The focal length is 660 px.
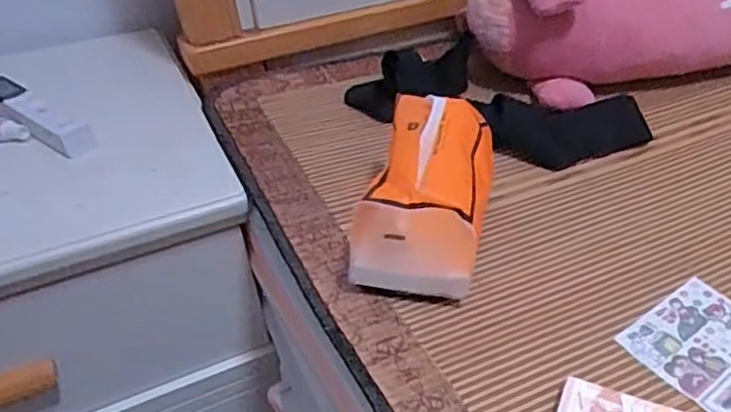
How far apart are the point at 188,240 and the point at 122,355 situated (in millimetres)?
138

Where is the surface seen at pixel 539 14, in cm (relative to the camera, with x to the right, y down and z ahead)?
(17.3, -18.7, 65.0)

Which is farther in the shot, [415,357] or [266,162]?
[266,162]

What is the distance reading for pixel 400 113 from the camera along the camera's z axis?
20.92 inches

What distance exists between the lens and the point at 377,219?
0.463 metres

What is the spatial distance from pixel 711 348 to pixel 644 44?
36.2cm

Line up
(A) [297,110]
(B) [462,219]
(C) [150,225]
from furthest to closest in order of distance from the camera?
1. (A) [297,110]
2. (C) [150,225]
3. (B) [462,219]

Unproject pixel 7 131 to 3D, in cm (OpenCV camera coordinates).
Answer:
(-33.9, -6.8, 70.2)

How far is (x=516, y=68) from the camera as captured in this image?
0.720 meters

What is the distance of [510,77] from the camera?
73.1 cm

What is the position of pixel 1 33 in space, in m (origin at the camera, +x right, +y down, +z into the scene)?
(-0.562, -0.264, 1.162)

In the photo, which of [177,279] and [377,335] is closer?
[377,335]

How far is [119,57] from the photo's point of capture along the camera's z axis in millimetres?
865

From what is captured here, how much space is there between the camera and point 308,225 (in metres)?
0.564

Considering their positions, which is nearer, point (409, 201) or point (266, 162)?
point (409, 201)

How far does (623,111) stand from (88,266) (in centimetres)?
50.8

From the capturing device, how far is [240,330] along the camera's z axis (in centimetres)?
71.1

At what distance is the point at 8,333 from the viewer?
0.601 m

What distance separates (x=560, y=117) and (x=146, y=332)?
1.488 ft

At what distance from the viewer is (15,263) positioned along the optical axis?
1.853ft

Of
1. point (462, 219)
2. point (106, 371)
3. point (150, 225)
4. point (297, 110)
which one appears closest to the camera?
point (462, 219)

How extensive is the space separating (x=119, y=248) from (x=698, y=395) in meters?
0.475

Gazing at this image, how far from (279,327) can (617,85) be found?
44.9 cm
